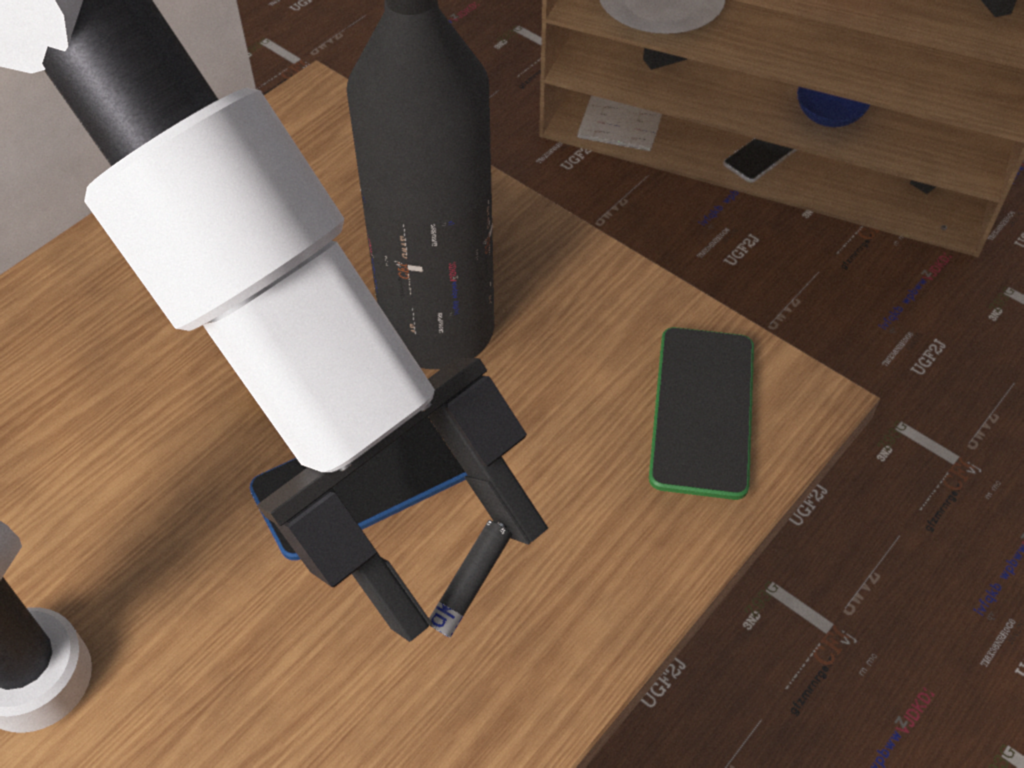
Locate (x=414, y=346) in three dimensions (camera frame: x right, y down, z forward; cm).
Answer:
(-7.2, -2.8, 87.6)

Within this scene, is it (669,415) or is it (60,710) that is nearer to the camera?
(60,710)

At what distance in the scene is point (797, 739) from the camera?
1591 millimetres

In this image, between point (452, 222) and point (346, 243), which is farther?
point (346, 243)

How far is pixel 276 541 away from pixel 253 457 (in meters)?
0.076

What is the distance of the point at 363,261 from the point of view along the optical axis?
0.960 m

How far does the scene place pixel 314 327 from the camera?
386 mm

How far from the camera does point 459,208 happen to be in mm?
768

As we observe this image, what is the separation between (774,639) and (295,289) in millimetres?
1420

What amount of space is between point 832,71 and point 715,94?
23.5cm

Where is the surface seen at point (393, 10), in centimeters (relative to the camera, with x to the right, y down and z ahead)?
(-6.7, -21.2, 67.5)

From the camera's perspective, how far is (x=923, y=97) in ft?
6.388

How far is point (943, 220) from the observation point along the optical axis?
2147 mm

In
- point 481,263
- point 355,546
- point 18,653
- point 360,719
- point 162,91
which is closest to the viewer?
point 162,91

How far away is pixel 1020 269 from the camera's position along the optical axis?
6.845 ft

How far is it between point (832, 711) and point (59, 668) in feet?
3.850

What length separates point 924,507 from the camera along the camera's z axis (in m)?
1.802
